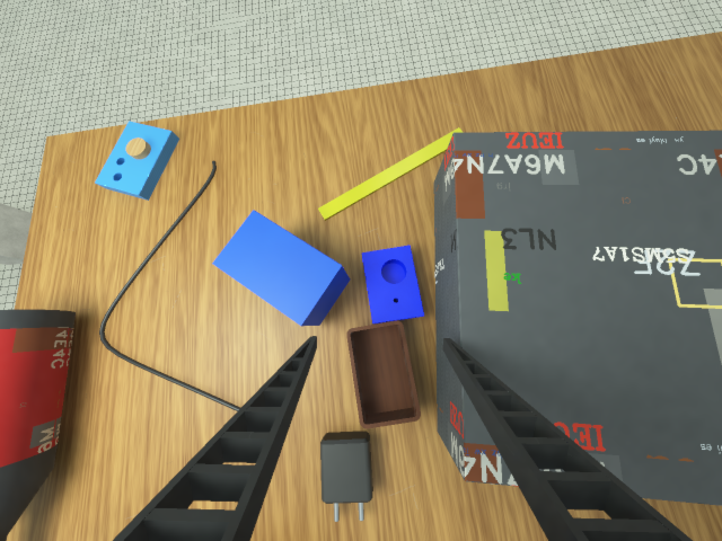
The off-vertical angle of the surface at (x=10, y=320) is 40 deg.
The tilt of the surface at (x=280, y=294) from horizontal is 0 deg.
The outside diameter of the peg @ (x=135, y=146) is 1 in.
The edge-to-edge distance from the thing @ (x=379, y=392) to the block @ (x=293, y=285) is 1 in.
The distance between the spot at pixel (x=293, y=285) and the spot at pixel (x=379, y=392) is 5 in.
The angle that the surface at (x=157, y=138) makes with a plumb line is 90 deg.
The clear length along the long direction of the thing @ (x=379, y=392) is 3 in.
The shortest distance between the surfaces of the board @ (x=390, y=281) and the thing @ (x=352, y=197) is 2 in.
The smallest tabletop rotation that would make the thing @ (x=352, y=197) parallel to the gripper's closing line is 31 deg.
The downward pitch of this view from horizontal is 77 deg.
